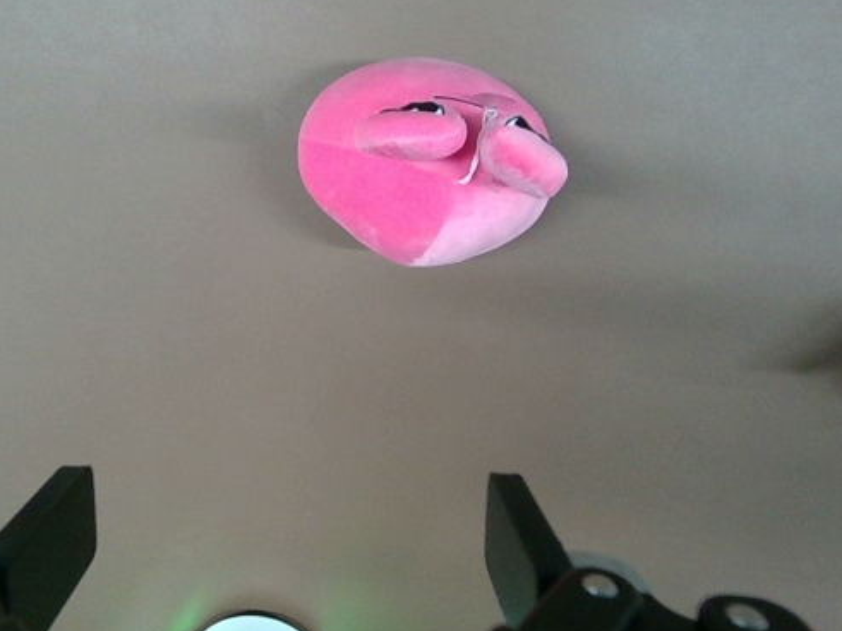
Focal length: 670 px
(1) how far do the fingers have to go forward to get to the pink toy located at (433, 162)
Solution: about 0.236 meters
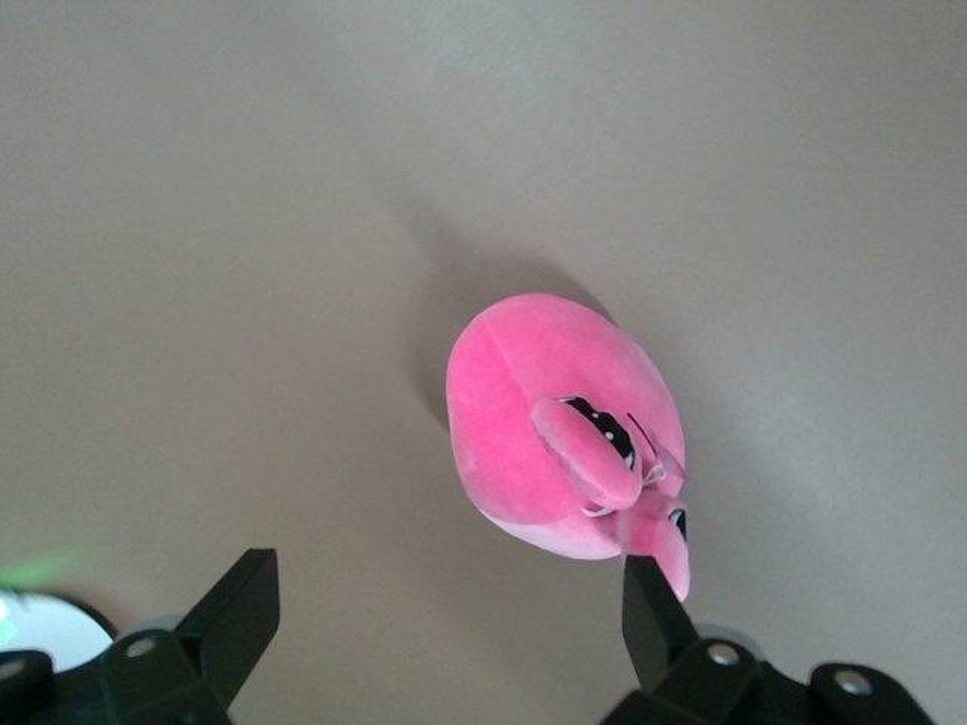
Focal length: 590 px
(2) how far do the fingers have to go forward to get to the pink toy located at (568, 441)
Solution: about 0.096 meters
